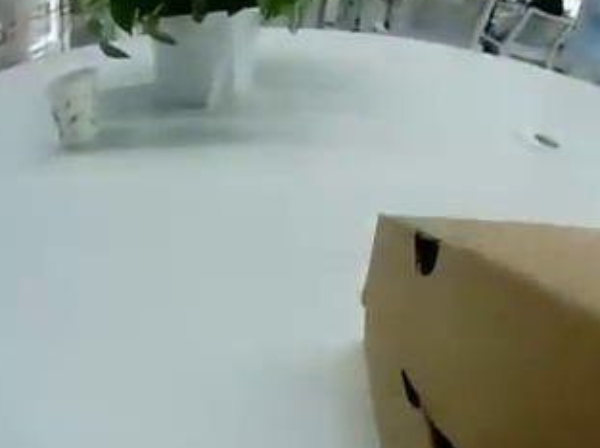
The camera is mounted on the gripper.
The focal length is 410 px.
The vector from the round white worktop at (91, 347) to the spot at (294, 113) has a length of 0.360 meters.
With the spot at (359, 186) set to zero depth, the spot at (242, 46) sits at 0.131 meters.
In this image, the depth of the round white worktop at (91, 347) is roughly 0.230 meters.
